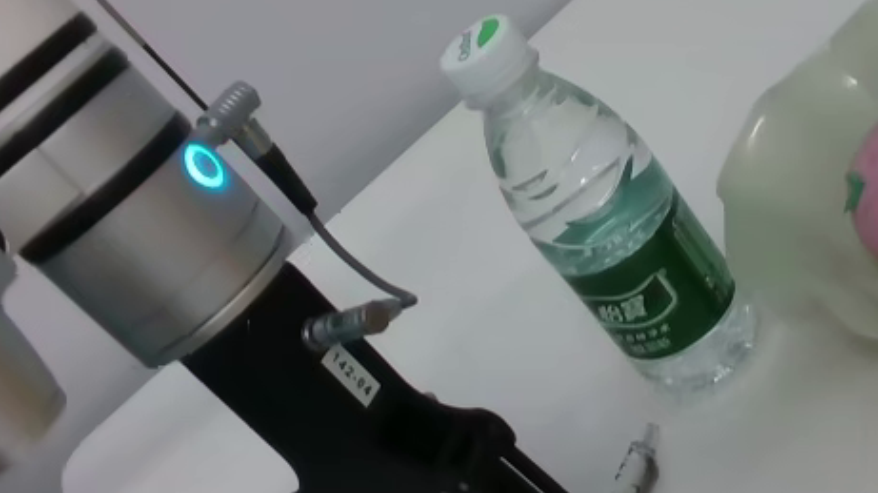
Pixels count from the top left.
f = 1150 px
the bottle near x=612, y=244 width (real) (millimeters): 58
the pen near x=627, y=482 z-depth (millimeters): 465
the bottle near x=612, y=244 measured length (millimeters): 179
